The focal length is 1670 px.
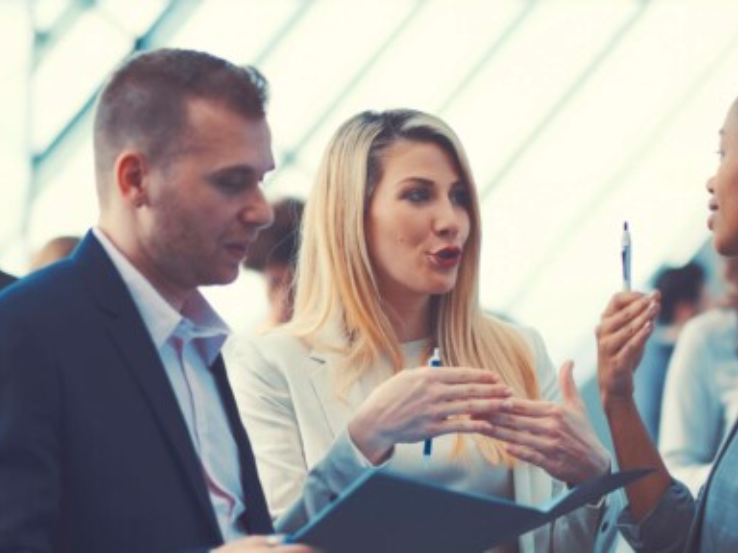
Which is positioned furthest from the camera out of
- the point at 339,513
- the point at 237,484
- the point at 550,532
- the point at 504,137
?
the point at 504,137

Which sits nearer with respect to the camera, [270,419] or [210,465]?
[210,465]

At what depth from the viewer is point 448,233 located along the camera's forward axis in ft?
9.23

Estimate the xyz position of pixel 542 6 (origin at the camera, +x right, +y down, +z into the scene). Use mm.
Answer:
(1056, -1640, 10116)

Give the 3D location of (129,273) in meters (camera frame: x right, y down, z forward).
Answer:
(-0.30, 0.00, 2.09)

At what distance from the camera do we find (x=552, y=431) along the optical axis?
2.49 meters

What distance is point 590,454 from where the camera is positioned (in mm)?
2513

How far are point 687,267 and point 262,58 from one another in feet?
9.97

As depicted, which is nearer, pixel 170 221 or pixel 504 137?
pixel 170 221

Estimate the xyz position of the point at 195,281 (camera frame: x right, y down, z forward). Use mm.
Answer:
(-220, 6, 2125)

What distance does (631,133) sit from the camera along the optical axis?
10.6m

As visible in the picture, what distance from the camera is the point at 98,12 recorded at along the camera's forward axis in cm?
817

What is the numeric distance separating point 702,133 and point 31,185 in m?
4.70

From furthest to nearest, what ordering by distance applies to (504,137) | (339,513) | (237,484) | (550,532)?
1. (504,137)
2. (550,532)
3. (237,484)
4. (339,513)

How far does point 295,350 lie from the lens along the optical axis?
279 cm

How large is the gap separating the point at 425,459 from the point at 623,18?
8063 millimetres

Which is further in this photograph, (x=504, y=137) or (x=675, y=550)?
(x=504, y=137)

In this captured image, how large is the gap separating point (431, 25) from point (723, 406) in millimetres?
5453

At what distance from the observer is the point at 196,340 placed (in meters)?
2.23

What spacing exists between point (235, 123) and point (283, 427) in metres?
0.72

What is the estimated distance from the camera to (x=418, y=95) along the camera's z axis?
9613 millimetres

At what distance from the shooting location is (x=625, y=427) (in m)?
2.59

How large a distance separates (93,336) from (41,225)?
6321mm
